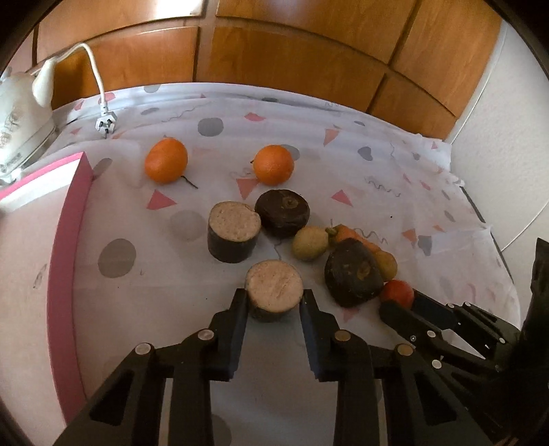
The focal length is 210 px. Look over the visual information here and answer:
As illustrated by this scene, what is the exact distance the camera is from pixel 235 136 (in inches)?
8.91

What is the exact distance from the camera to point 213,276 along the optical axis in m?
0.130

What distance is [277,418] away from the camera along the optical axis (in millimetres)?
86

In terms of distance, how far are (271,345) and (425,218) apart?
269 mm

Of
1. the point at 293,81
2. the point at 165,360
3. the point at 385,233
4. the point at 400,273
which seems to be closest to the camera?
the point at 165,360

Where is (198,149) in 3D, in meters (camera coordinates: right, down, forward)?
(-0.080, -0.096, 0.201)

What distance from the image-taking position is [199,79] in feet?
0.924

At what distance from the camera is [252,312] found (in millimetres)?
117

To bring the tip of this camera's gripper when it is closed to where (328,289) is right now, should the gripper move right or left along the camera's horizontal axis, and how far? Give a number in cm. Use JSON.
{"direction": "right", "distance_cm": 3.9}

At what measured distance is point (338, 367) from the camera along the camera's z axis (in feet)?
0.209

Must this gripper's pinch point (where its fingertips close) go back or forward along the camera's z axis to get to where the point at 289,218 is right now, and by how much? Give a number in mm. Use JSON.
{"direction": "forward", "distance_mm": 21}

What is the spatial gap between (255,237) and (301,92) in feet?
1.194

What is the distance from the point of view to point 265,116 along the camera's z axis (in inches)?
11.13

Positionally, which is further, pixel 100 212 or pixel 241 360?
pixel 100 212

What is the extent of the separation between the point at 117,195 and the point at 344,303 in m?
0.199

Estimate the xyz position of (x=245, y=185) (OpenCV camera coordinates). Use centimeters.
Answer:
(-2.5, -4.9, 18.9)

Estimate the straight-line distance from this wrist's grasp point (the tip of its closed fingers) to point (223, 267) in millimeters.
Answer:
36

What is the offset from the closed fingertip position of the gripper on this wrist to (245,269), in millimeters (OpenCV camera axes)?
(-18, -14, 9)

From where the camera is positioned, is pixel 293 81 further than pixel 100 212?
Yes

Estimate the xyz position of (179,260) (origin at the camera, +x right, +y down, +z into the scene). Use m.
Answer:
(-0.061, 0.015, 0.129)

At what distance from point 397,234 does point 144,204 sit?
0.249 metres

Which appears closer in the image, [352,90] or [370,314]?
[370,314]

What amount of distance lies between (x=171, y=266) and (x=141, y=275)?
0.021 metres

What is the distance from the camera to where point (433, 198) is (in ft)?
0.957

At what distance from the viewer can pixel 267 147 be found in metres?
0.179

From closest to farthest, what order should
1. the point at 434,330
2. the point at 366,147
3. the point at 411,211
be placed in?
the point at 434,330 → the point at 411,211 → the point at 366,147

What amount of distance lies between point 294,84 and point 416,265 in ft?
1.219
